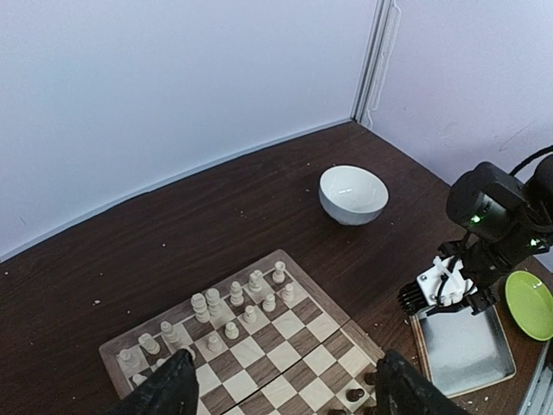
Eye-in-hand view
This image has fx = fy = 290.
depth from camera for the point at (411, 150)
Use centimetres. It's 76.0 centimetres away.
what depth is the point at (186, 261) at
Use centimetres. The point at (186, 261) sits about 41.4 centimetres away.
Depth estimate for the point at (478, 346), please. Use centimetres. It's about 35.0 centimetres away.
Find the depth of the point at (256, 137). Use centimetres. Somewhere near 64.8 centimetres.
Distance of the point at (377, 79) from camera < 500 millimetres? No.
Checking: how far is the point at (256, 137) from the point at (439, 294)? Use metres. roughly 0.512 metres
